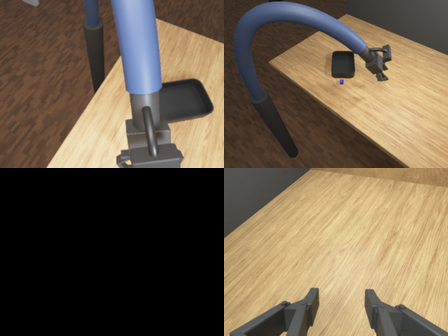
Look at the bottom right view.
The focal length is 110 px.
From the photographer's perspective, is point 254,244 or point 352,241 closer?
point 352,241

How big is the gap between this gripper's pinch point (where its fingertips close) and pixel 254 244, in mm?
386

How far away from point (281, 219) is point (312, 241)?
0.183 meters

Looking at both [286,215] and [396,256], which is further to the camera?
[286,215]

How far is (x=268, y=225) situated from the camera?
1.378ft

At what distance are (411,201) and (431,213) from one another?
0.067 metres

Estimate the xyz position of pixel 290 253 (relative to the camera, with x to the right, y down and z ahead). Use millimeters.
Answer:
(-132, 6, 331)

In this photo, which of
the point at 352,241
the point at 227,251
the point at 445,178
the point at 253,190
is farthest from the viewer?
the point at 253,190

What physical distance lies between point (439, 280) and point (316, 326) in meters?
0.256

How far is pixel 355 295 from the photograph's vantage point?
0.239 meters

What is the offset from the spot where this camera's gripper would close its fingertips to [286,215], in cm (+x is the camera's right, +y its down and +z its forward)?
(-19.1, -18.5, 31.1)

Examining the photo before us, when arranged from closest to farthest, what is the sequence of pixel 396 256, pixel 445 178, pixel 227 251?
1. pixel 396 256
2. pixel 445 178
3. pixel 227 251

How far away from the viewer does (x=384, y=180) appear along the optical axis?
0.430m

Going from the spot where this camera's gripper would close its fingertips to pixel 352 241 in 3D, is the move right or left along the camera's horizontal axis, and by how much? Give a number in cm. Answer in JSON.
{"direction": "right", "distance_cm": 3.9}

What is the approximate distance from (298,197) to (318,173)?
0.190 m

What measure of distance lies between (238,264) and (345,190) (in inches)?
17.38

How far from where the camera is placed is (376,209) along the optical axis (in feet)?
1.175

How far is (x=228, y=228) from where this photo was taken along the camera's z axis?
430 millimetres

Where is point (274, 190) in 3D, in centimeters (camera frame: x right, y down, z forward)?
(-27.1, -26.9, 50.3)

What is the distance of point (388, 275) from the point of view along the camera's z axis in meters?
0.248

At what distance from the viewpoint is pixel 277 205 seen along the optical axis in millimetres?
478

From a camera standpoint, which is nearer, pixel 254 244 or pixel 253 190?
pixel 254 244

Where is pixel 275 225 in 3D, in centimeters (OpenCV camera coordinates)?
(-21.6, -9.5, 41.2)

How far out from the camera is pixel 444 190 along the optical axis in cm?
34.5

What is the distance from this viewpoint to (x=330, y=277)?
27.0 centimetres

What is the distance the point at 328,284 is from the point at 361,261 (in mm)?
97
